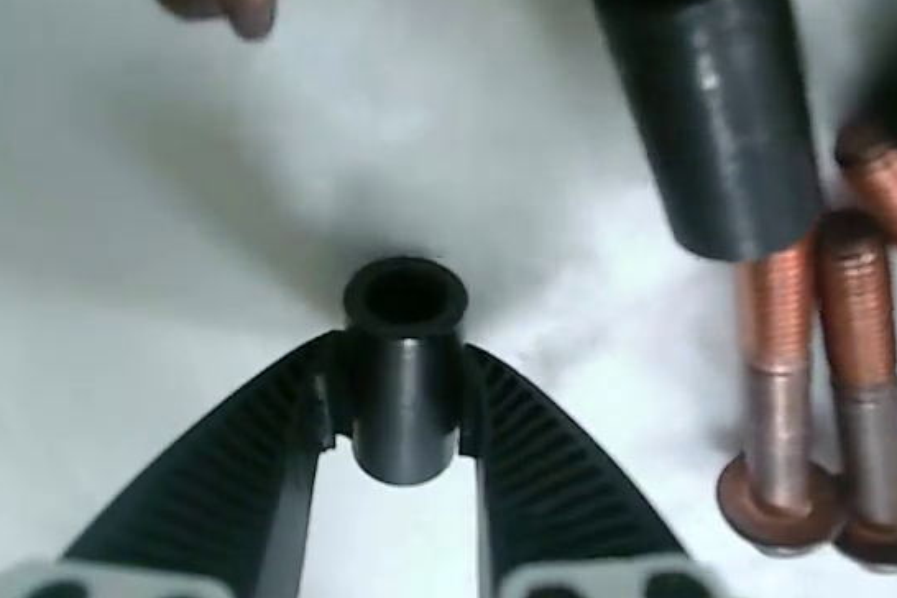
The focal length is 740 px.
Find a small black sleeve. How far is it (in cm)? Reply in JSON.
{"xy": [406, 358], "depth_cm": 10.7}
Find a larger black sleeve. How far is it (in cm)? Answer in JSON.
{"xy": [710, 94], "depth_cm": 7.4}
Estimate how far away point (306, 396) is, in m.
0.110
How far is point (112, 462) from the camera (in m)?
0.161
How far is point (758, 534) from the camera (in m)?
0.129
